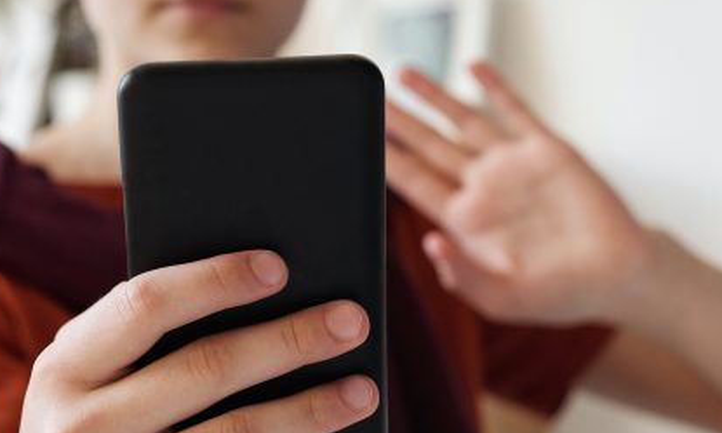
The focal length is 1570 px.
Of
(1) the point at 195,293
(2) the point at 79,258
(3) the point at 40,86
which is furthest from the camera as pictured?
(3) the point at 40,86

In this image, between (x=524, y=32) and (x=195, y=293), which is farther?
(x=524, y=32)

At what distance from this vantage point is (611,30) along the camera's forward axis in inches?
90.4

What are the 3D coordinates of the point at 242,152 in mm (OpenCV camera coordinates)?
(-39, -21, 517)

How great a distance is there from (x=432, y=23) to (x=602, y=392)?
1132 millimetres

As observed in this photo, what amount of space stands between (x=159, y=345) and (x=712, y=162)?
1.80 metres

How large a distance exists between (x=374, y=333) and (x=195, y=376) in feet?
0.21

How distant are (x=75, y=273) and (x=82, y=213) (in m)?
0.04

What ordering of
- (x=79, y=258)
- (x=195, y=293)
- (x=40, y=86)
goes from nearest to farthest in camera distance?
(x=195, y=293) < (x=79, y=258) < (x=40, y=86)

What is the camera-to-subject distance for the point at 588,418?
2278 mm

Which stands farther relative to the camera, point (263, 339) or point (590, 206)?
point (590, 206)

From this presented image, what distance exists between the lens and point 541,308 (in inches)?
38.3

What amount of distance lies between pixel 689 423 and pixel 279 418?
0.79 meters

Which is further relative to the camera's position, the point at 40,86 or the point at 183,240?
the point at 40,86

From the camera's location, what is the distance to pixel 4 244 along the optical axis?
86 centimetres

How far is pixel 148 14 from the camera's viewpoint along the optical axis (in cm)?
101

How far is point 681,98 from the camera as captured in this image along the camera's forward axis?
225cm

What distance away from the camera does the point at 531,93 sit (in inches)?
92.2

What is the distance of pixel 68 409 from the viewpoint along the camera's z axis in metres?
0.53

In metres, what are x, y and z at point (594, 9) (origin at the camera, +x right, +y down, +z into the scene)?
(0.34, -0.31, 2.31)

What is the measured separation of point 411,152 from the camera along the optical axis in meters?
1.01

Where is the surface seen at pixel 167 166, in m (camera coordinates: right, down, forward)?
(-0.06, -0.02, 0.51)

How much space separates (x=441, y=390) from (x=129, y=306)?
48cm
